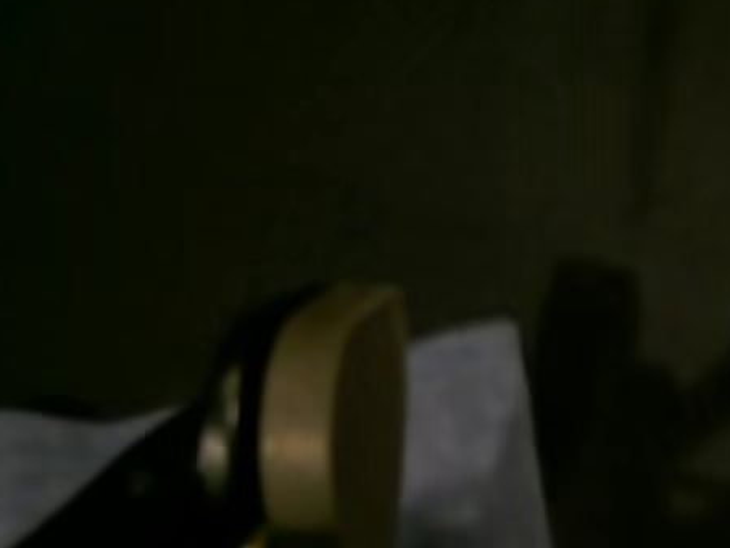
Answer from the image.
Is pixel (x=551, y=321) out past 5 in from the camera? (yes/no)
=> yes
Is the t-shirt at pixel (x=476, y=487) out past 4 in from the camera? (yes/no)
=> yes
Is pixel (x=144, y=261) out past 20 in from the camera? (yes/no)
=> no
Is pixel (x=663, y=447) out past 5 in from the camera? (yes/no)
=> yes
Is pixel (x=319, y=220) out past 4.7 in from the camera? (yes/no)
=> yes
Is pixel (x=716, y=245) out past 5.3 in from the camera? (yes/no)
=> yes
